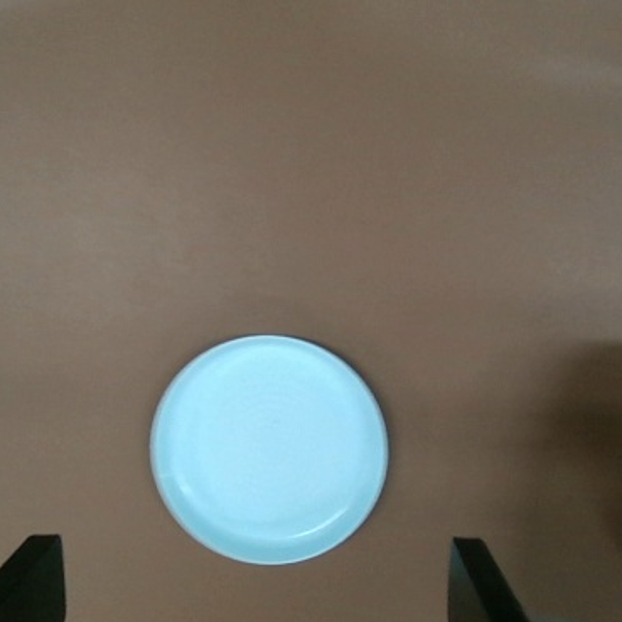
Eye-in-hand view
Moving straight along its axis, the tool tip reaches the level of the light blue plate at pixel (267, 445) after thirty-six centimetres.
